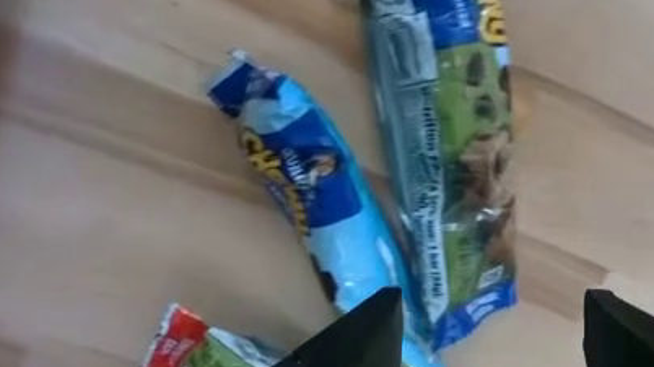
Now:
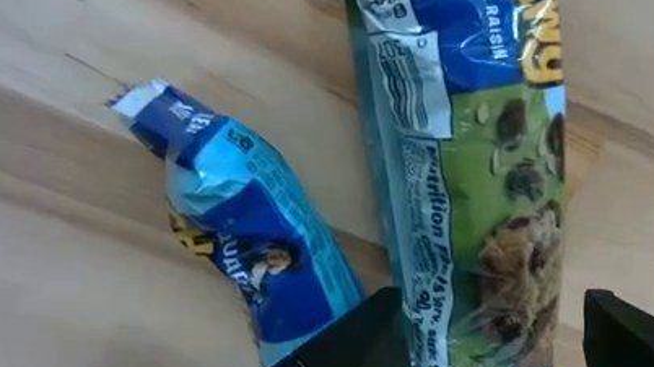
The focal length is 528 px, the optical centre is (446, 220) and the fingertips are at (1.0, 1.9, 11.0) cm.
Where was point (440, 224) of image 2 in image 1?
[432, 141]
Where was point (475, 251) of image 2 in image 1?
[457, 156]
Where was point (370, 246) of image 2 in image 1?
[377, 175]
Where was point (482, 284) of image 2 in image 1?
[463, 184]
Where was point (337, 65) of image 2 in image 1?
[351, 46]
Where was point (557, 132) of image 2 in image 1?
[505, 77]
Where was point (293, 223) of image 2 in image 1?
[336, 139]
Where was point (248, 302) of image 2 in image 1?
[302, 202]
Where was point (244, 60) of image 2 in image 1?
[288, 44]
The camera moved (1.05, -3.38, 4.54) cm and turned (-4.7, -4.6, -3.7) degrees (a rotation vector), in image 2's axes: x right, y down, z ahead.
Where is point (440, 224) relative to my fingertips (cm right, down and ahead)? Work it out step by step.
In image 1: (432, 141)
Lens distortion: small
Without the rotation = (432, 141) rotated by (4.7, 4.6, 3.7) degrees = (481, 97)
Disparity in y = 97 − 224 = -127 px
Pixels from centre = 97 − 220 = -123 px
Depth = (focal length × move down − pixels from centre × move ahead) ÷ disparity = (528 × (-3.38) − (-123) × 4.54) ÷ (-127) = (-1784.64 − (-558.42)) ÷ (-127) = -1226.22 ÷ (-127) = 9.7 cm
Right of the camera = (x − centre x) × depth ÷ focal length = (440 − 446) × 9.7 ÷ 528 = -0.1 cm
Down from the camera = (y − centre y) × depth ÷ focal length = (224 − 220) × 9.7 ÷ 528 = 0.1 cm
Offset = (right, down, depth) − fingertips = (-0.1, 0.1, 9.7) − (1.0, 1.9, 11.0) = (-1.1, -1.8, -1.3) cm
Between the fingers? no
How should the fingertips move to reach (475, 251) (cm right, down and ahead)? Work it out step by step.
In image 1: (457, 156)
Lens distortion: small
Without the rotation = (457, 156) rotated by (4.7, 4.6, 3.7) degrees = (506, 113)
Disparity in y = 113 − 251 = -138 px
Pixels from centre = 113 − 220 = -107 px
Depth = (focal length × move down − pixels from centre × move ahead) ÷ disparity = (528 × (-3.38) − (-107) × 4.54) ÷ (-138) = (-1784.64 − (-485.78)) ÷ (-138) = -1298.86 ÷ (-138) = 9.4 cm
Right of the camera = (x − centre x) × depth ÷ focal length = (475 − 446) × 9.4 ÷ 528 = 0.5 cm
Down from the camera = (y − centre y) × depth ÷ focal length = (251 − 220) × 9.4 ÷ 528 = 0.6 cm
Offset = (right, down, depth) − fingertips = (0.5, 0.6, 9.4) − (1.0, 1.9, 11.0) = (-0.5, -1.3, -1.6) cm
Between the fingers? no
